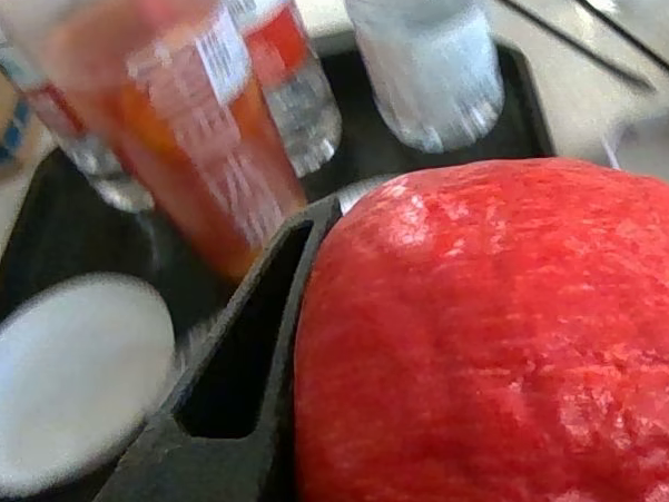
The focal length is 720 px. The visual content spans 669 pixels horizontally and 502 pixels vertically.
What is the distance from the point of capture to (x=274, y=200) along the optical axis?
36.0cm

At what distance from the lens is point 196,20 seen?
0.28 metres

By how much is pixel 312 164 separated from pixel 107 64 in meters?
0.18

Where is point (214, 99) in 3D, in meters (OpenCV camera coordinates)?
(-0.047, -0.062, 0.307)

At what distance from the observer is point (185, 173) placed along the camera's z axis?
0.33m

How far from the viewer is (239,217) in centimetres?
35.7

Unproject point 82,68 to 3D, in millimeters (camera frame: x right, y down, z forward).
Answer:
(-90, -67, 285)

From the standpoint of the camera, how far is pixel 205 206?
1.137 feet

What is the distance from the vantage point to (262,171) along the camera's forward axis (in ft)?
1.14

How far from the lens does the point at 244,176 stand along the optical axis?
0.34 m

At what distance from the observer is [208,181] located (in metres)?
0.33

